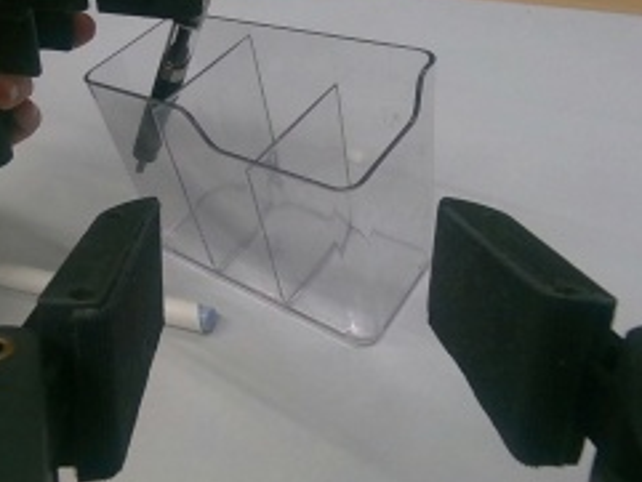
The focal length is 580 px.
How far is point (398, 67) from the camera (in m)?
0.208
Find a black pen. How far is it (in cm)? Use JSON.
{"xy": [177, 54], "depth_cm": 22.6}
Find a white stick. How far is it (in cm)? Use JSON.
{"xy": [187, 315], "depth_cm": 25.2}
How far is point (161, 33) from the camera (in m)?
0.261
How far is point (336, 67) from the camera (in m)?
0.226
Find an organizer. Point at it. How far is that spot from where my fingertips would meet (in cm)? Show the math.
Where the fingertips would meet: at (282, 238), depth ~ 11.2 cm
Organizer: at (305, 193), depth ~ 18.7 cm
Ahead = object depth - fingertip depth = 18.7 - 11.2 = 7.5 cm
Right of the fingertips ~ 1.3 cm
Down from the fingertips ~ -1.0 cm
Total distance = sqrt(ahead**2 + right**2 + down**2) = sqrt(7.5**2 + 1.3**2 + (-1.0)**2) = 7.7 cm
